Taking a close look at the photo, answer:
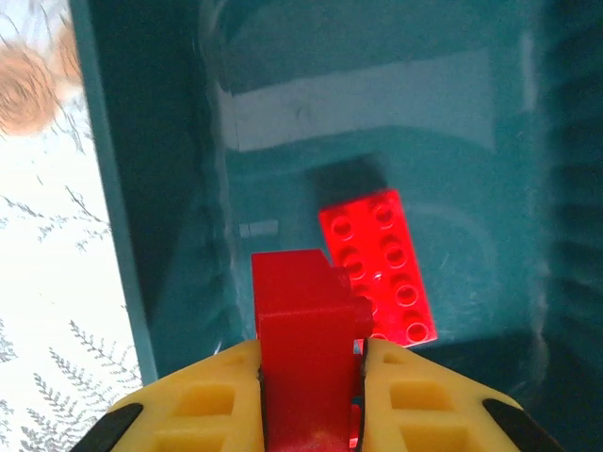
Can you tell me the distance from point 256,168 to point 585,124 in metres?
0.126

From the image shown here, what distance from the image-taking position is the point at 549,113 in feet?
0.469

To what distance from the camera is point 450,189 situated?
0.506ft

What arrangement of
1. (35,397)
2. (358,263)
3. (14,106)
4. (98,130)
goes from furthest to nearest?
(35,397)
(14,106)
(358,263)
(98,130)

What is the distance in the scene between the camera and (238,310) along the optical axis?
165mm

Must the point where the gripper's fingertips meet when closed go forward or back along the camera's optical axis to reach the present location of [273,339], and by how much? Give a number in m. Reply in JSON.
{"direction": "back", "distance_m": 0.022}

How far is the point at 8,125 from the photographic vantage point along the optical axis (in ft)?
0.548

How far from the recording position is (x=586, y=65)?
129 mm

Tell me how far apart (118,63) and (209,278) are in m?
0.081

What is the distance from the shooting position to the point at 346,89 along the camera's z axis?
151 mm

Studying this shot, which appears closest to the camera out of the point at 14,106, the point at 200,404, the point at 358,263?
the point at 200,404

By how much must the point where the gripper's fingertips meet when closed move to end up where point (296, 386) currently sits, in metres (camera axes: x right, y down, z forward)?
(-0.004, -0.002, -0.020)

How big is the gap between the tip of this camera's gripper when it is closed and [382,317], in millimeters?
59

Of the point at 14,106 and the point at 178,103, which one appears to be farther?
the point at 14,106

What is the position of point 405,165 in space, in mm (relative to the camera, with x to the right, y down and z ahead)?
(42, -26, 154)

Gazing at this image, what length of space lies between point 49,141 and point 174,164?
0.284 feet

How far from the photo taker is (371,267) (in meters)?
0.142

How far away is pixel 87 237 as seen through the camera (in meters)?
0.173

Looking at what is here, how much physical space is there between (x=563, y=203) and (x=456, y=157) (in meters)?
0.045

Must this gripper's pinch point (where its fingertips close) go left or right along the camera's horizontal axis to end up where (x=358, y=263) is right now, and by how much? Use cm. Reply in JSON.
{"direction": "right", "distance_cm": 1.9}

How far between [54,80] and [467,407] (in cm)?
19.7

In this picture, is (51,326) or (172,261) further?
(51,326)

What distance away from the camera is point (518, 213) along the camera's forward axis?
153 millimetres

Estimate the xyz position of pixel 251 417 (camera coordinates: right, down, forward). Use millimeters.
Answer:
(-9, 32, 62)

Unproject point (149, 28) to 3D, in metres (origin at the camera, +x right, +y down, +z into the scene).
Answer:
(-0.048, -0.062, 0.113)

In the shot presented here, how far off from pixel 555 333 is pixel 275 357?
14.0cm
